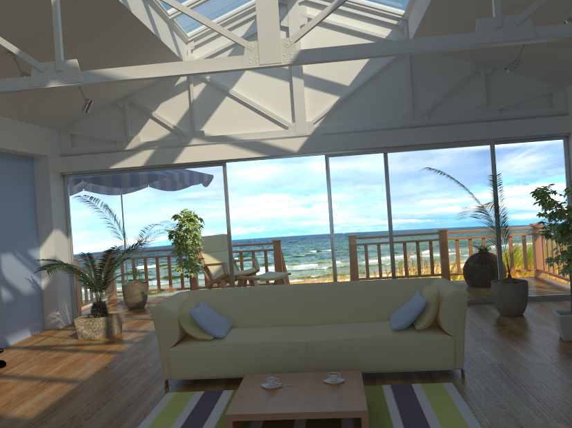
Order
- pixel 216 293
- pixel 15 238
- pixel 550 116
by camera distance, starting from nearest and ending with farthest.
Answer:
1. pixel 216 293
2. pixel 15 238
3. pixel 550 116

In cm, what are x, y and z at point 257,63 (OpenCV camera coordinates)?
(-18, -94, 379)

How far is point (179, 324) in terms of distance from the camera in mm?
4803

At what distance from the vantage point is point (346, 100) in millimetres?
7726

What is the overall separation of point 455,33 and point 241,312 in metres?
3.86

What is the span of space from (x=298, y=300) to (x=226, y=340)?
0.84 meters

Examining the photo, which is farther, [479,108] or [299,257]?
[299,257]

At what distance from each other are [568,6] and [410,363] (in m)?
3.25

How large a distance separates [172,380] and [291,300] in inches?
47.1

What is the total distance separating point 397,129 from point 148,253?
355 cm

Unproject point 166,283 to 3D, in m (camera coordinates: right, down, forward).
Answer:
(-1.56, 0.91, 7.97)

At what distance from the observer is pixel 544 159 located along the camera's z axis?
7.59m

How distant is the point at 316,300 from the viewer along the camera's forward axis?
530 cm

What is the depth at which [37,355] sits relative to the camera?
20.3 ft

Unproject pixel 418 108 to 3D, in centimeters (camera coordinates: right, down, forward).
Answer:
(164, -131, 767)

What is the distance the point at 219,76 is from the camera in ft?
25.7

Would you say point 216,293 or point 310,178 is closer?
point 216,293

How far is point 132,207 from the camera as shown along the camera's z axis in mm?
7980

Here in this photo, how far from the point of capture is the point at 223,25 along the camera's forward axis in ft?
25.7

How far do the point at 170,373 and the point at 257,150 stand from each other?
3.64 m

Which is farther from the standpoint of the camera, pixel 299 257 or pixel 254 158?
pixel 299 257

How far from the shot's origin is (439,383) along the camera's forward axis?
4.45 meters

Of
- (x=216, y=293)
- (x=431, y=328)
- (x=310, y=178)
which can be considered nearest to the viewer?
(x=431, y=328)
